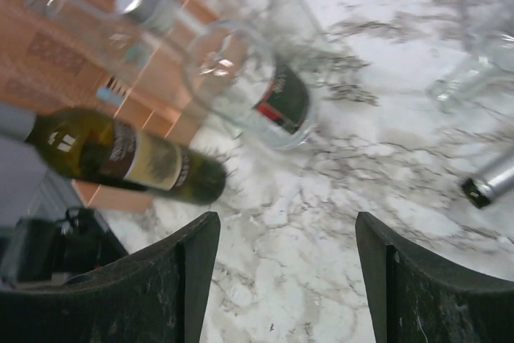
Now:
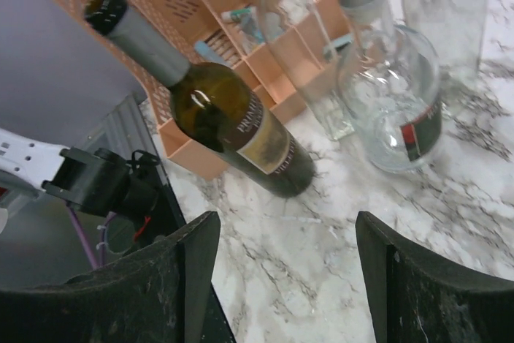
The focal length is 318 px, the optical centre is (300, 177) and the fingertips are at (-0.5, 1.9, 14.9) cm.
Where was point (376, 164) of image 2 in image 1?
[273, 147]
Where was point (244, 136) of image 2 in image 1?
[123, 162]
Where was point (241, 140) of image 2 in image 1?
[121, 166]
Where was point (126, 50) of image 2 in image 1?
out of view
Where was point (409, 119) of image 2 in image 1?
[258, 100]
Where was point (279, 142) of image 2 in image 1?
[167, 157]
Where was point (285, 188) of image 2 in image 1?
[204, 195]
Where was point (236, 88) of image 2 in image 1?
[98, 122]
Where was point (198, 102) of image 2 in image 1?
[64, 146]
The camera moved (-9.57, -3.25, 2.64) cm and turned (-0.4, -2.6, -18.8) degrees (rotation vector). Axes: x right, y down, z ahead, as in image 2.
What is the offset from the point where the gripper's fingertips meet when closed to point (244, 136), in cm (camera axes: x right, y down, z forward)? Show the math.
In image 1: (123, 162)
Lens distortion: small
Without the rotation = (123, 162) rotated by (0.4, 2.6, 18.8) degrees = (155, 107)
Shift in x = 155 − 244 = -89 px
Pixels from centre = 155 − 300 = -145 px
Depth = (focal length × move right − pixels from centre × move ahead) ÷ shift = (318 × (-9.57) − (-145) × 2.64) ÷ (-89) = (-3043.26 − (-382.8)) ÷ (-89) = -2660.46 ÷ (-89) = 29.9 cm
Right of the camera = (x − centre x) × depth ÷ focal length = (244 − 300) × 29.9 ÷ 318 = -5.3 cm
Down from the camera = (y − centre y) × depth ÷ focal length = (136 − 177) × 29.9 ÷ 318 = -3.9 cm
Offset = (right, down, depth) − fingertips = (-5.3, -3.9, 29.9) − (-0.5, 1.9, 14.9) = (-4.8, -5.8, 15.0) cm
Would closing now pinch that exact spot? no
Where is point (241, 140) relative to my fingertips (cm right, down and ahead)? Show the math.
In image 1: (121, 166)
Lens distortion: small
Without the rotation = (121, 166) rotated by (0.4, 2.6, 18.8) degrees = (152, 111)
Shift in x = 152 − 241 = -89 px
Pixels from centre = 152 − 300 = -148 px
Depth = (focal length × move right − pixels from centre × move ahead) ÷ shift = (318 × (-9.57) − (-148) × 2.64) ÷ (-89) = (-3043.26 − (-390.72)) ÷ (-89) = -2652.54 ÷ (-89) = 29.8 cm
Right of the camera = (x − centre x) × depth ÷ focal length = (241 − 300) × 29.8 ÷ 318 = -5.5 cm
Down from the camera = (y − centre y) × depth ÷ focal length = (140 − 177) × 29.8 ÷ 318 = -3.5 cm
Offset = (right, down, depth) − fingertips = (-5.5, -3.5, 29.8) − (-0.5, 1.9, 14.9) = (-5.0, -5.4, 14.9) cm
Would closing now pinch that exact spot? no
